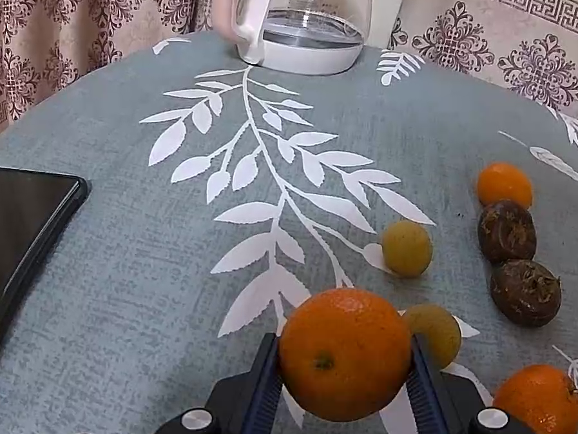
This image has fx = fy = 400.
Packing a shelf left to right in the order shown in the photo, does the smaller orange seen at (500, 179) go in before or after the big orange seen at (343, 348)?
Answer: after
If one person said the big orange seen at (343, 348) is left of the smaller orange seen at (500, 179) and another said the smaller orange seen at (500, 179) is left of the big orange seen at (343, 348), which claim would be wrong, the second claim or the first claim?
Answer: the second claim
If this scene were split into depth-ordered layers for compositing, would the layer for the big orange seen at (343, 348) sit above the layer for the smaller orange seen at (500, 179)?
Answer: yes
